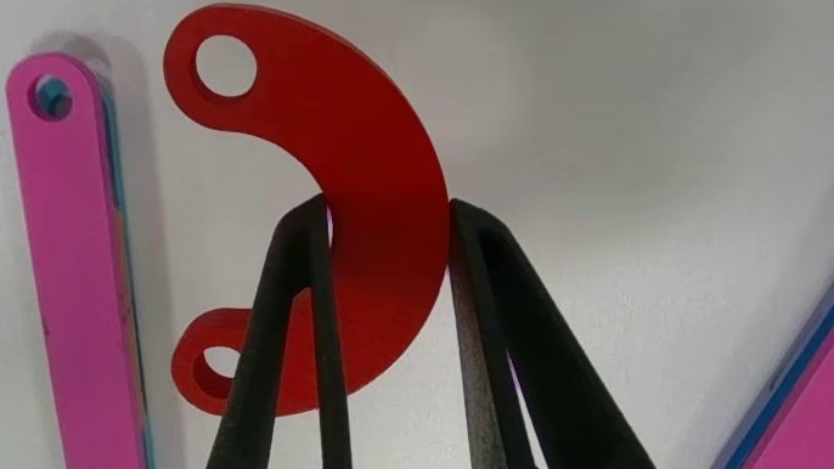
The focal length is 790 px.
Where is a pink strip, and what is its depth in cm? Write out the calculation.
Location: (83, 300)
Endpoints: (39, 312), (132, 299)
Apparent span = √((132 − 39)² + (312 − 299)²) = 94 px
Physical span ≈ 2.2 cm
Depth = focal length × physical span / apparent span = 790 × 2.2 / 94 = 18.5 cm
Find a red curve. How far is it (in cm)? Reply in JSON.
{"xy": [343, 192], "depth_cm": 12.3}
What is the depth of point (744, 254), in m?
0.173
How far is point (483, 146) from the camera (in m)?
0.170
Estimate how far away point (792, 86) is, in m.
0.160
